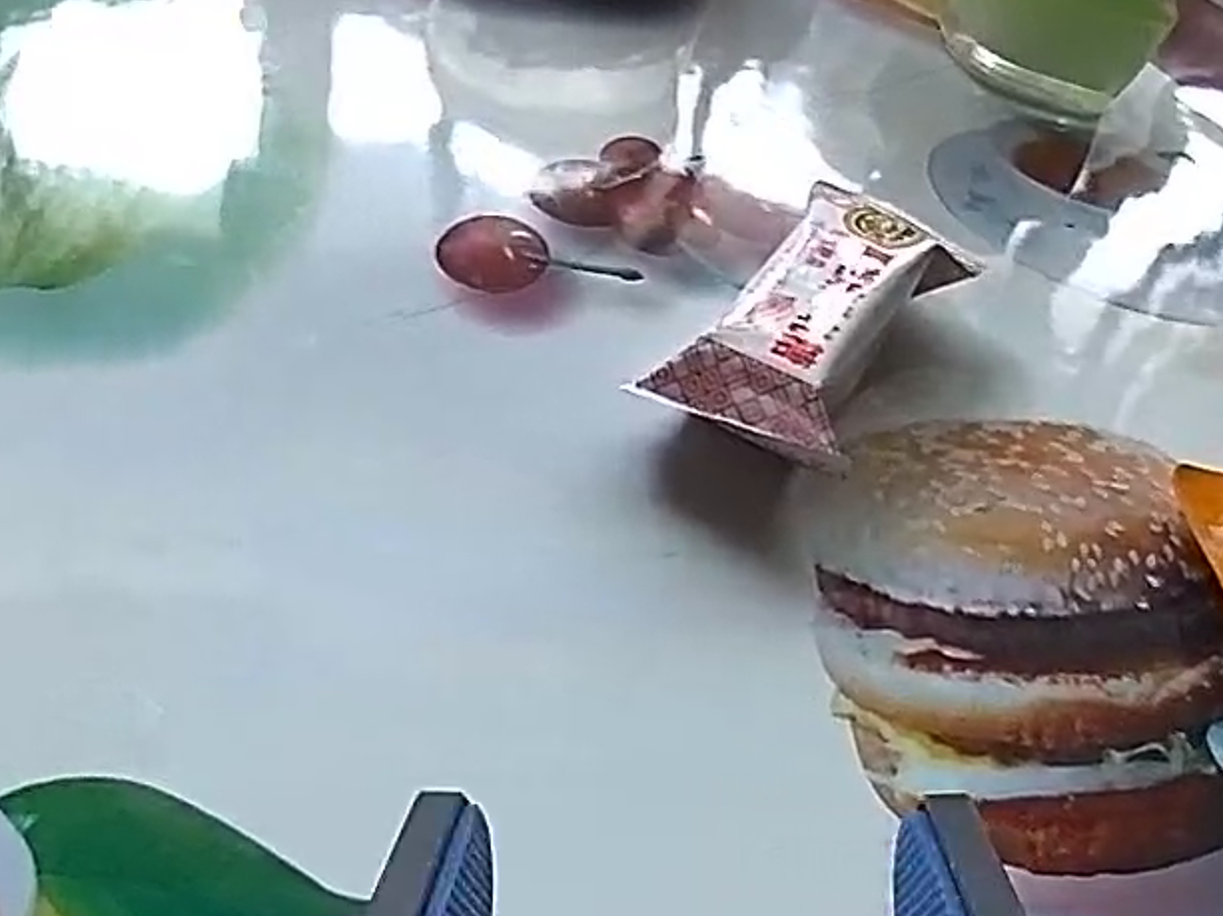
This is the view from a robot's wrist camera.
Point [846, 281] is 1.7 cm above the work surface.
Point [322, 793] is 0.0 cm above the work surface.
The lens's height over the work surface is 13.9 cm.
